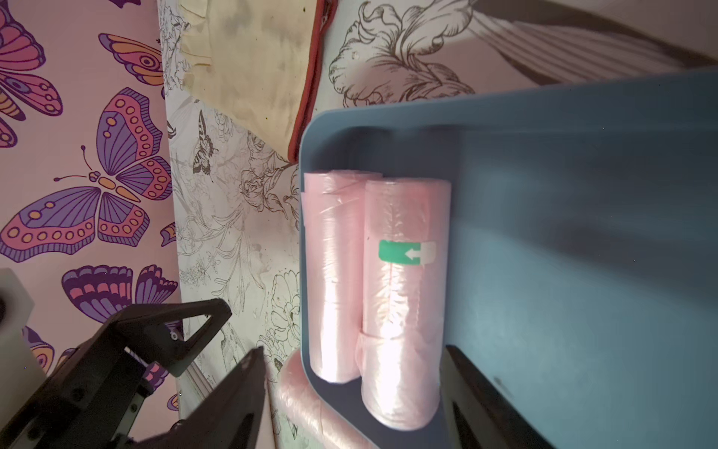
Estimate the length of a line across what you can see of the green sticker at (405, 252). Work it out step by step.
Actual span ≈ 2.7 cm
Edges: (379, 252), (435, 253)
Span in the image = √((435 − 379)² + (253 − 252)²) = 56 px
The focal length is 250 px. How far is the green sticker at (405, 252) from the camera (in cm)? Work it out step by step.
Depth = focal length × actual span ÷ span in the image = 250 × 2.7 ÷ 56 = 12.1 cm
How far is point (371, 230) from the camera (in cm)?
12.9
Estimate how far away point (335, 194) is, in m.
0.141
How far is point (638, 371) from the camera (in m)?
0.107
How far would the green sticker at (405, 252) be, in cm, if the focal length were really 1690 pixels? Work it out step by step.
Depth = focal length × actual span ÷ span in the image = 1690 × 2.7 ÷ 56 = 81.5 cm
